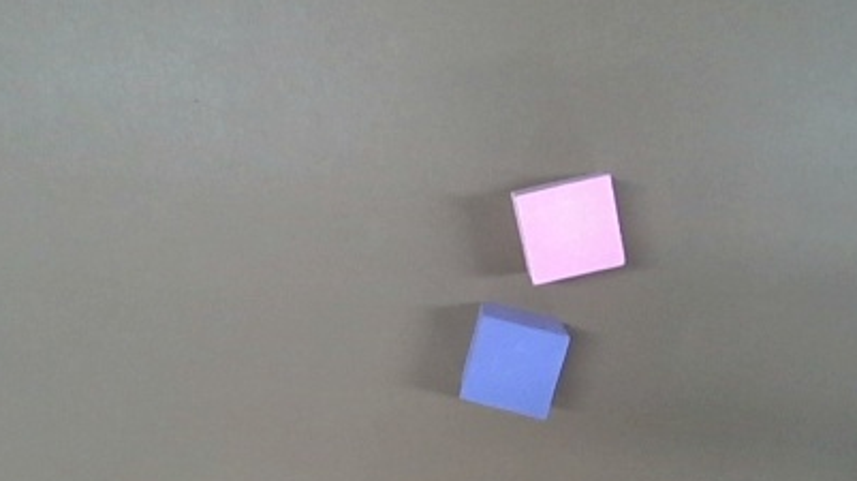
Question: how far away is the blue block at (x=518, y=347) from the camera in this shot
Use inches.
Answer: 22.0 in

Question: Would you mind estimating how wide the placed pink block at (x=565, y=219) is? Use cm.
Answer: 6.3 cm

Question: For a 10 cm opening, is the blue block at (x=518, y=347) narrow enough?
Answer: Yep

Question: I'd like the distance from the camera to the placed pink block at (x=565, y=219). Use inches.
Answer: 21.2 in

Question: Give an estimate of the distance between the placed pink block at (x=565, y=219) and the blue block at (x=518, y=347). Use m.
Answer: 0.090 m

